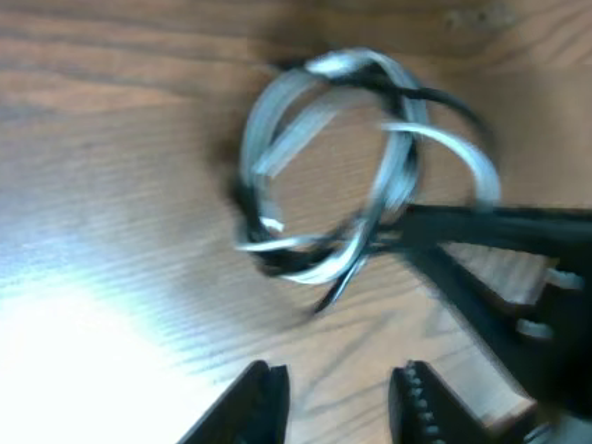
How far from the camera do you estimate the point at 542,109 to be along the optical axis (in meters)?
0.42

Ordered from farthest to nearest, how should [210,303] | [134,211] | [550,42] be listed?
1. [550,42]
2. [210,303]
3. [134,211]

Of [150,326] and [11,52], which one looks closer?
[11,52]

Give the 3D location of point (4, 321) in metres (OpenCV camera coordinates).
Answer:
(-0.143, 0.049, 0.236)

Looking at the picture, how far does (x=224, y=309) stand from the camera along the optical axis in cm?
29.3

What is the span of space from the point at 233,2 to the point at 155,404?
24.1 centimetres

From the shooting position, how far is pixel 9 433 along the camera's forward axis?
246mm

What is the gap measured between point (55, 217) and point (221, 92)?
109 millimetres

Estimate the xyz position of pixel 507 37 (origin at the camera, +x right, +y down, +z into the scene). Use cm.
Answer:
(18.3, -16.1, 37.7)

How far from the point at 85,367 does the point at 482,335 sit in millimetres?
211

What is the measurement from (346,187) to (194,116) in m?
0.12

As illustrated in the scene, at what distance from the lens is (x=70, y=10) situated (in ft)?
0.74

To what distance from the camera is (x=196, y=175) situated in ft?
0.88

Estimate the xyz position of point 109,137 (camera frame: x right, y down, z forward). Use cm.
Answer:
(-9.5, -4.3, 24.3)

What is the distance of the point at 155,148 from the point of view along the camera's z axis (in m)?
0.26

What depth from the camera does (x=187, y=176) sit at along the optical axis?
26.6 cm

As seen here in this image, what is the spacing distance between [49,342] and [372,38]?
0.27 meters

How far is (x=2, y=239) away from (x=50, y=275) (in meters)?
0.03

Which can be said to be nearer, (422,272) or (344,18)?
(422,272)

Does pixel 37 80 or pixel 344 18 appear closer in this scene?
pixel 37 80

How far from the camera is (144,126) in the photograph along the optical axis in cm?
25.0

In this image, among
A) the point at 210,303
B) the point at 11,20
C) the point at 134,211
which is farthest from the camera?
the point at 210,303

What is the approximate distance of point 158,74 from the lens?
0.817ft
